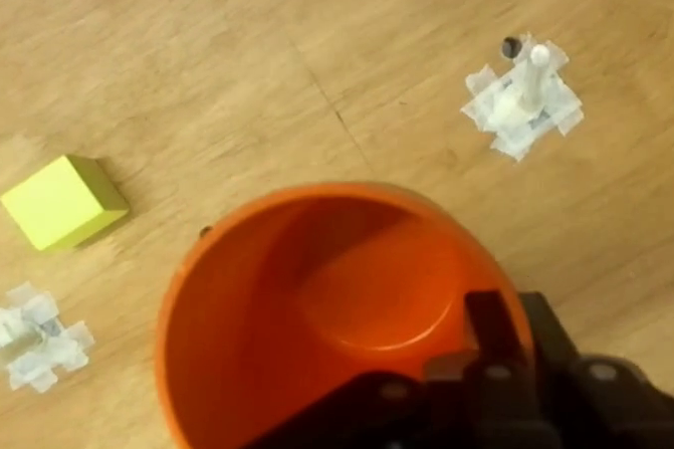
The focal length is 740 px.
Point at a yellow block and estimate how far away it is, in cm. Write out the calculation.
Pixel: (65, 204)
Opposite edges: (23, 232), (106, 176)
Apparent size = √((106 - 23)² + (232 - 176)²) = 100 px
Physical size ≈ 4.1 cm
Distance from the camera = focal length × physical size / apparent size = 740 × 4.1 / 100 = 30.3 cm
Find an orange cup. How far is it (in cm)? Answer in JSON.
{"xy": [323, 281], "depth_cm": 22.1}
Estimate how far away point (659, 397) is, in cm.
12.3
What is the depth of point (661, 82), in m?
0.32
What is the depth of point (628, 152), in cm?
33.0
